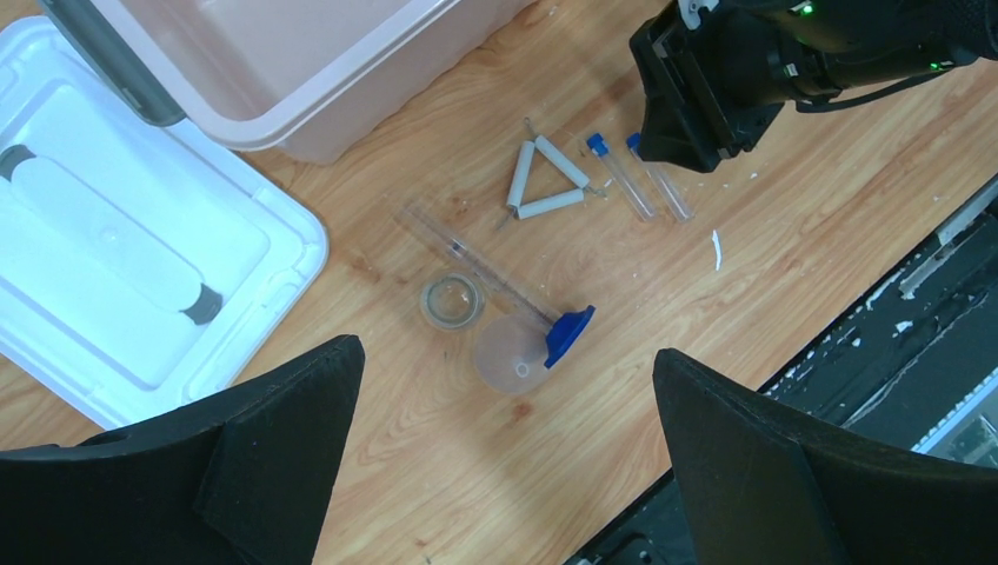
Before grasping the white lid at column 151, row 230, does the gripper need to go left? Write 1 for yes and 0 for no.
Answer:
1
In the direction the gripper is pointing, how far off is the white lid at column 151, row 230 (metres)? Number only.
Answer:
0.20
